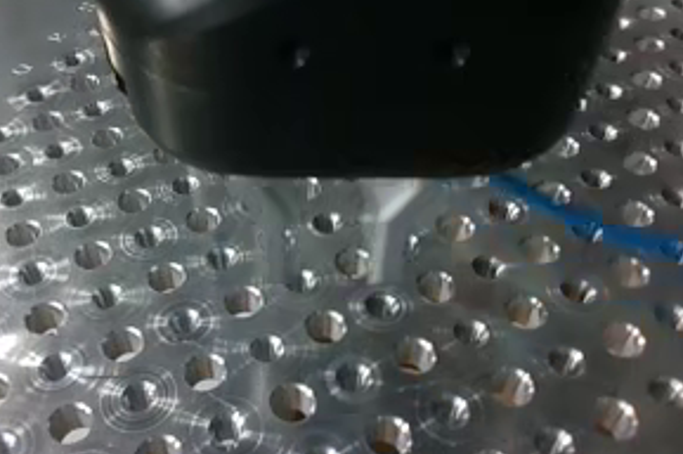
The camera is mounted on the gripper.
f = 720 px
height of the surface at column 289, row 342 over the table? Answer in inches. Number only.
0.0
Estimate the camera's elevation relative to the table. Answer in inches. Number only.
5.2
